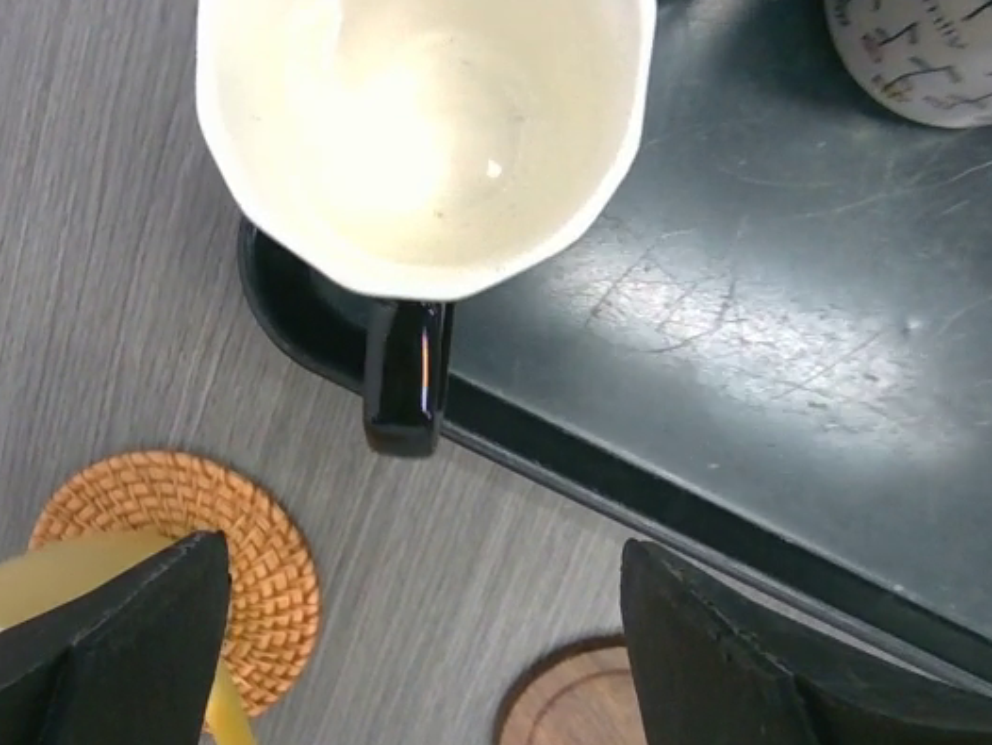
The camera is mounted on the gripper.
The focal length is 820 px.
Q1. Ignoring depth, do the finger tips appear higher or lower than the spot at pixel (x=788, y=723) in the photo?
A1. higher

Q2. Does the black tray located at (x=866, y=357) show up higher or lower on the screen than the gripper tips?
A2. higher

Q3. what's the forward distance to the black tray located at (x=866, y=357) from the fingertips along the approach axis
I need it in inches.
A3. 4.2 in

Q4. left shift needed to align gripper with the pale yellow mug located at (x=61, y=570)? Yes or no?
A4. yes

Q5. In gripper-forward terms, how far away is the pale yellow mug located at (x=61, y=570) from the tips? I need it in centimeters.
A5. 3.7 cm

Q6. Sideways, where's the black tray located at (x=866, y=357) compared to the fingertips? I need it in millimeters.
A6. 140 mm to the right

